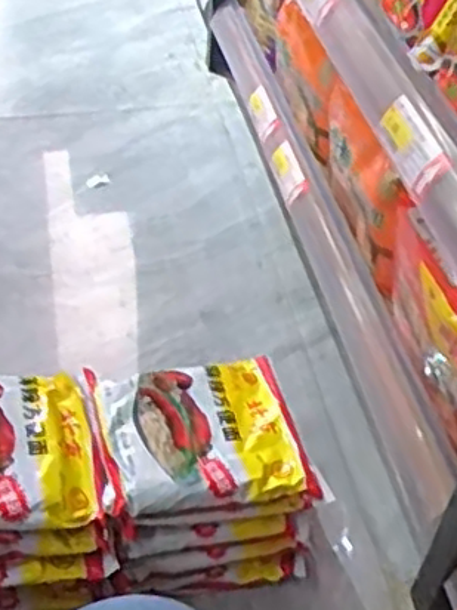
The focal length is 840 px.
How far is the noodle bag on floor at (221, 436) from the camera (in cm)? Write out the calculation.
Endpoints: (107, 449), (293, 423)
Physical span ≈ 14.4 cm
Apparent span = √((293 − 107)² + (449 − 423)²) = 188 px
Distance from the camera = focal length × physical span ÷ apparent span = 840 × 14.4 ÷ 188 = 64.3 cm
